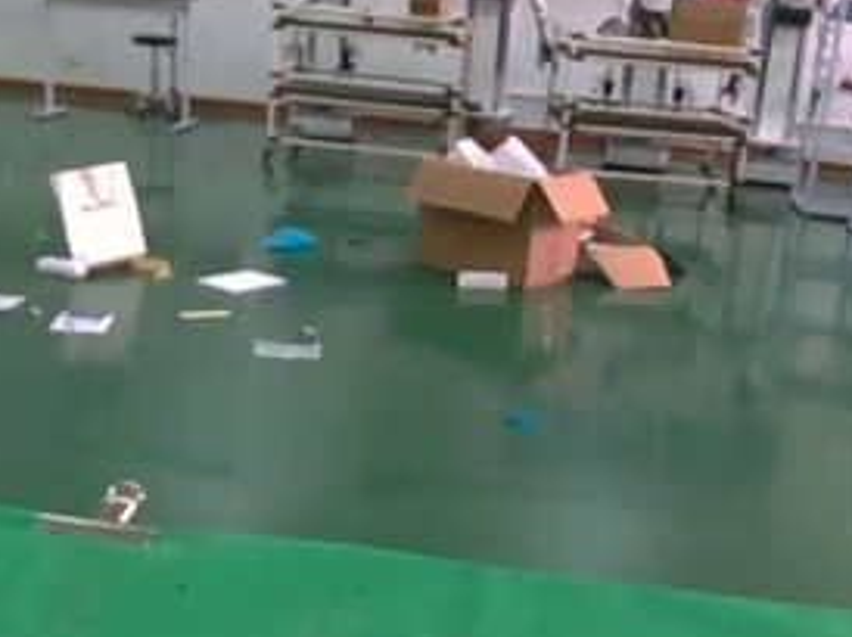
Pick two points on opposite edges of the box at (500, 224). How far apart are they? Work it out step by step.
Physical size ~ 58.5 cm
Opposite edges: (417, 215), (581, 234)
Apparent size = sqrt((581 - 417)**2 + (234 - 215)**2) = 165 px
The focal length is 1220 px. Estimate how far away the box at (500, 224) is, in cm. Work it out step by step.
Distance = focal length * physical size / apparent size = 1220 * 58.5 / 165 = 432.5 cm
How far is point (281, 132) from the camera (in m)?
6.161
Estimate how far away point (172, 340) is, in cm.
354.0
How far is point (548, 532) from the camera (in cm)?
262.3
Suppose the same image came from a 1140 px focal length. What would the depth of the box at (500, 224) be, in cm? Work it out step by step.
Distance = focal length * physical size / apparent size = 1140 * 58.5 / 165 = 404.2 cm
